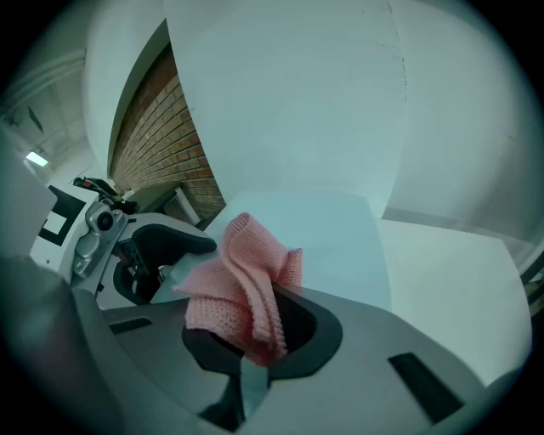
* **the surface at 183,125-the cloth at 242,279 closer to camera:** the cloth at 242,279
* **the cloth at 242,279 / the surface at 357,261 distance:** 12cm
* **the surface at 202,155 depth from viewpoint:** 54cm
